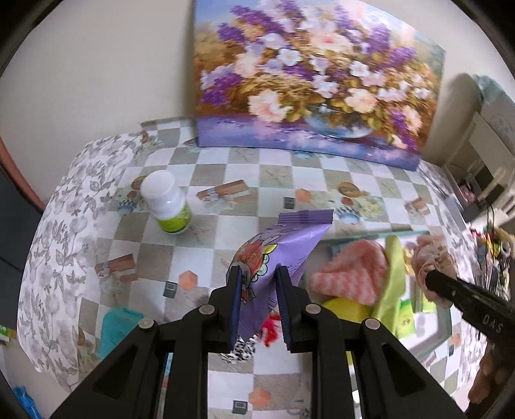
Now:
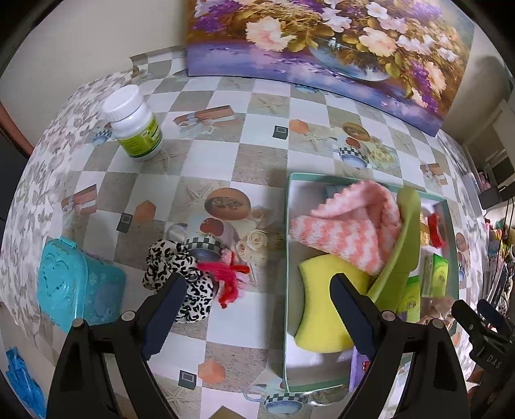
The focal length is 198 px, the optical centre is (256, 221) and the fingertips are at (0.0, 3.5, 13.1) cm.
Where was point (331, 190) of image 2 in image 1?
[334, 249]
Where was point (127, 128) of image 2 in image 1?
[167, 211]
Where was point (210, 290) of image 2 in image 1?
[256, 336]
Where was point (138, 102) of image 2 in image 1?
[175, 189]
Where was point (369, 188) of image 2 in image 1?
[361, 244]
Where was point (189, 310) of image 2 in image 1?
[241, 353]
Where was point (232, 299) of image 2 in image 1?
[273, 340]
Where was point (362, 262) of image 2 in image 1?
[362, 299]
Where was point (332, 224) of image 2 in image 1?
[338, 276]
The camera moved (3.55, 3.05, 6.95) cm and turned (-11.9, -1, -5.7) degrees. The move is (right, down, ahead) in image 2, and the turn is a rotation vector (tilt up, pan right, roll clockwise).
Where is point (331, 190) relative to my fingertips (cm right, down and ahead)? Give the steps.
Match in image 1: (334, 249)
Lens distortion: too large to triangulate
Estimated depth ~ 21.8 cm
Right of the camera ~ 8.7 cm
Down from the camera ~ -3.6 cm
From the fingertips = (right, down, depth) - fingertips = (8.7, -3.6, 21.8) - (0.0, 3.5, 13.1) = (8.7, -7.1, 8.7) cm
If I closed now, would that point be between the fingertips? no
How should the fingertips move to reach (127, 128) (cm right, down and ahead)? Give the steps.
Match in image 1: (167, 211)
Lens distortion: too large to triangulate
Estimated depth ~ 17.4 cm
Right of the camera ~ -14.9 cm
Down from the camera ~ -10.7 cm
From the fingertips = (right, down, depth) - fingertips = (-14.9, -10.7, 17.4) - (0.0, 3.5, 13.1) = (-14.9, -14.2, 4.3) cm
If I closed now, would that point be between the fingertips? no
